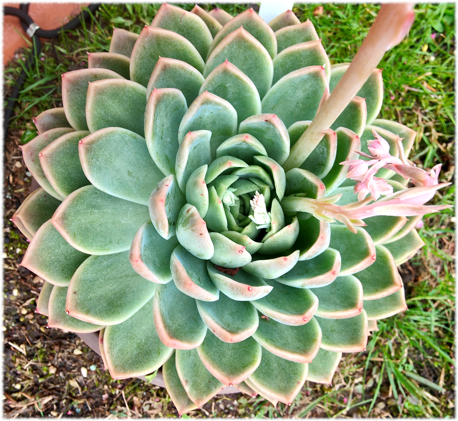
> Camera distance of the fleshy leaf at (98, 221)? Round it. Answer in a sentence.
In this image, the depth of the fleshy leaf at (98, 221) is roughly 42 centimetres.
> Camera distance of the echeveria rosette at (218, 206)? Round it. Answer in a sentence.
In this image, the depth of the echeveria rosette at (218, 206) is roughly 40 centimetres.
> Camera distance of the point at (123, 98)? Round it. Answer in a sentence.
In this image, the depth of the point at (123, 98) is roughly 42 centimetres.
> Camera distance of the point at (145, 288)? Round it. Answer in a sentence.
In this image, the depth of the point at (145, 288) is roughly 44 centimetres.
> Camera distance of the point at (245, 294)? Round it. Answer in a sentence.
In this image, the depth of the point at (245, 294) is roughly 38 centimetres.
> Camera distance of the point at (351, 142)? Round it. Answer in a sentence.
In this image, the depth of the point at (351, 142) is roughly 40 centimetres.
